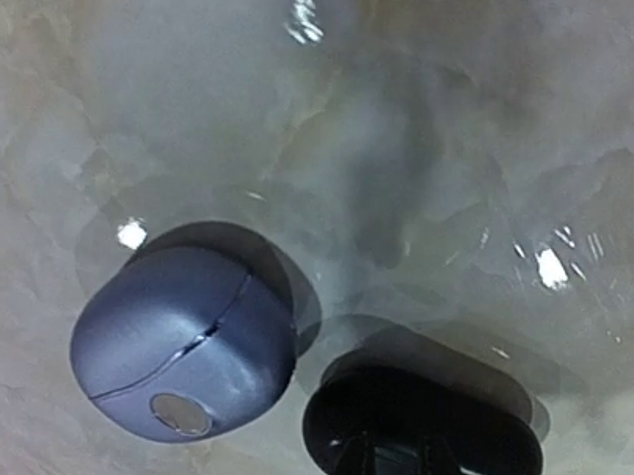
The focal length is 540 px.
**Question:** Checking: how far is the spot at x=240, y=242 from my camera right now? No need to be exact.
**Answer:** 13cm

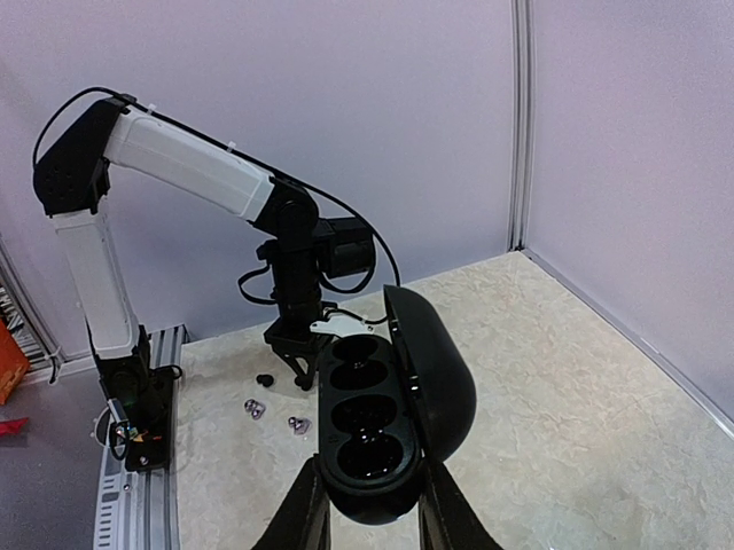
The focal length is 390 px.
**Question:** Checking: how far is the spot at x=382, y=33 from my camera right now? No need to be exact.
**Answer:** 55cm

